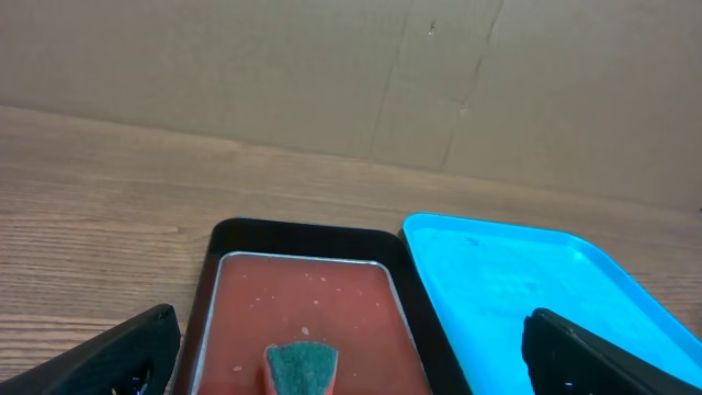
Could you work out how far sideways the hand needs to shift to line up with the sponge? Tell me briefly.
Best guess: 34 millimeters to the left.
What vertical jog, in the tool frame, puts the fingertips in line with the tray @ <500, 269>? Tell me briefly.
Move the gripper 195 millimeters down.
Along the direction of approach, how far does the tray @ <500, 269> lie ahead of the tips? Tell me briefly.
Approx. 279 millimeters.
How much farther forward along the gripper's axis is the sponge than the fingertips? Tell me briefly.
Roughly 97 millimeters ahead of the tips.
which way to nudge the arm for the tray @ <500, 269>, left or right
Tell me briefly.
The tray @ <500, 269>? right.
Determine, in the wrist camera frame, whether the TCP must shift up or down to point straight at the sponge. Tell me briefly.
Go down to aim at the sponge.
